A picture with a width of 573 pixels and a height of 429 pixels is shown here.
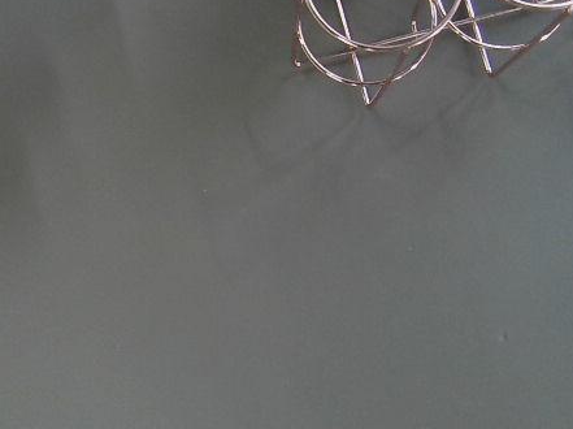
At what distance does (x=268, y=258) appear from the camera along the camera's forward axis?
1.423ft

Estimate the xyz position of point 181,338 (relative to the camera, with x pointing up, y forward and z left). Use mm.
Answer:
(-89, 426, 75)

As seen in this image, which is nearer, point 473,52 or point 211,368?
point 211,368

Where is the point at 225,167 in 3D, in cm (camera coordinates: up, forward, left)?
(3.5, 44.0, 4.5)

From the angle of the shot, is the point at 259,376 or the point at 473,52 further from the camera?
the point at 473,52

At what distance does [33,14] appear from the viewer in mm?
448

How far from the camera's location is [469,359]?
43.1 cm

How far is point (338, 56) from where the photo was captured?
450 millimetres

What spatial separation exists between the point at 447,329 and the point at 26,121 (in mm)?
341

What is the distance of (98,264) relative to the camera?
430 millimetres

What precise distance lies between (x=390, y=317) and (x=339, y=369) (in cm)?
5.1

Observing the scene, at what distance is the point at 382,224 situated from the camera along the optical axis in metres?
0.439

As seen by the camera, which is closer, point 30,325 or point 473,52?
point 30,325

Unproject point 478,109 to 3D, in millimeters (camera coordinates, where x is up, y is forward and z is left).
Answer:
(75, 449, -138)

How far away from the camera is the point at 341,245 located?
43.6 centimetres

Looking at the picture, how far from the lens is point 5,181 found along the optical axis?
43.4cm

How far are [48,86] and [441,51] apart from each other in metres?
0.290

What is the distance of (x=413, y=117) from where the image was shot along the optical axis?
1.469 feet

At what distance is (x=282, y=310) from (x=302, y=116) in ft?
0.463

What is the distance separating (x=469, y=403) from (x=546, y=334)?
0.072m

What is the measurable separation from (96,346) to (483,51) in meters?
0.351
